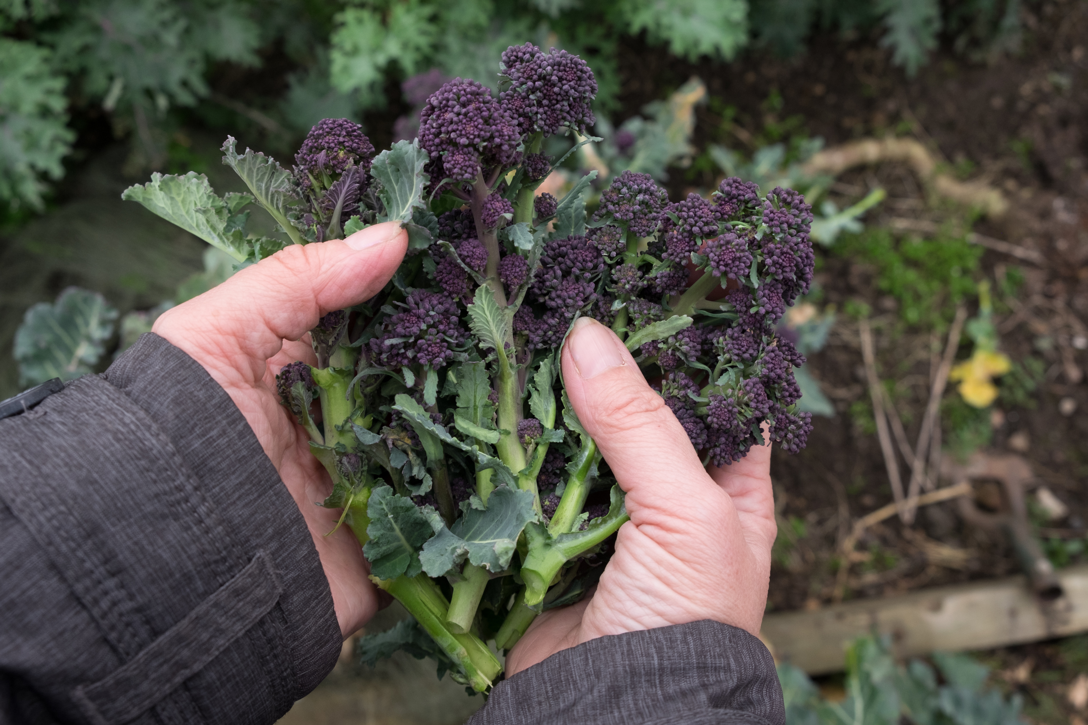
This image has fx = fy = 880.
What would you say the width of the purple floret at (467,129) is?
3.4 centimeters wide.
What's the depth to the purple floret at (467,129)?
The depth is 28.5 centimeters.
